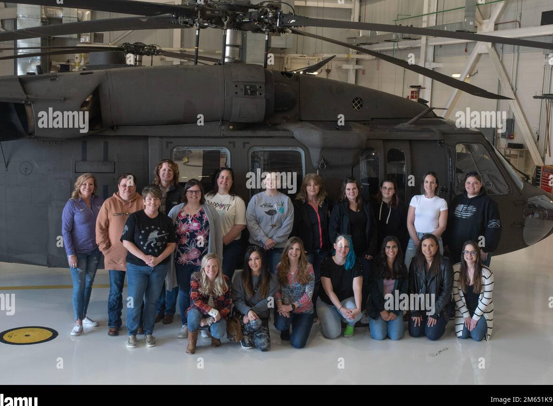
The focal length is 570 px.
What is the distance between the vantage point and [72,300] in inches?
307

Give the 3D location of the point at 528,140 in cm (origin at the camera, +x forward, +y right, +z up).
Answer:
(1619, 707, 177)

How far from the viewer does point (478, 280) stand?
22.1 ft

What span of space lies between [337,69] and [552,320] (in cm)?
1946

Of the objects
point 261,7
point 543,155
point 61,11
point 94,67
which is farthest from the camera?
point 61,11

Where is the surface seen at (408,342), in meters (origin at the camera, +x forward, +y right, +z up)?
(6.81, 1.57, -1.66)

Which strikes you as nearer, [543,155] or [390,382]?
[390,382]

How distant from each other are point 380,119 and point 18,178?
520 centimetres

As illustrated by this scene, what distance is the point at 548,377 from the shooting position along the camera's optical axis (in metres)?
6.03

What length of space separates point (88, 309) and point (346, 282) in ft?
11.4

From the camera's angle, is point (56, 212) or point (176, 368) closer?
point (176, 368)

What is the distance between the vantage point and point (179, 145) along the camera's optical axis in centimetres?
757

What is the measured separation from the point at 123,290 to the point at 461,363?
493 centimetres

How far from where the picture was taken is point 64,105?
7.04 m

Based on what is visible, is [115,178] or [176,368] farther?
[115,178]

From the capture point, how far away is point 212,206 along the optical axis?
688 centimetres

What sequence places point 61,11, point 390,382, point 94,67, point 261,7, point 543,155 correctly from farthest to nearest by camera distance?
point 61,11 → point 543,155 → point 94,67 → point 261,7 → point 390,382

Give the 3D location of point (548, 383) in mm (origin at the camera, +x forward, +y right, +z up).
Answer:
(5904, 2781, -1850)

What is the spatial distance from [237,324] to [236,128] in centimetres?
274

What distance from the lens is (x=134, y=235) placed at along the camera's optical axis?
241 inches

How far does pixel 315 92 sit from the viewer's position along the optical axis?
8357 millimetres

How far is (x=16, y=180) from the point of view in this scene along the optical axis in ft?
24.5

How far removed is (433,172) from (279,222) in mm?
2251
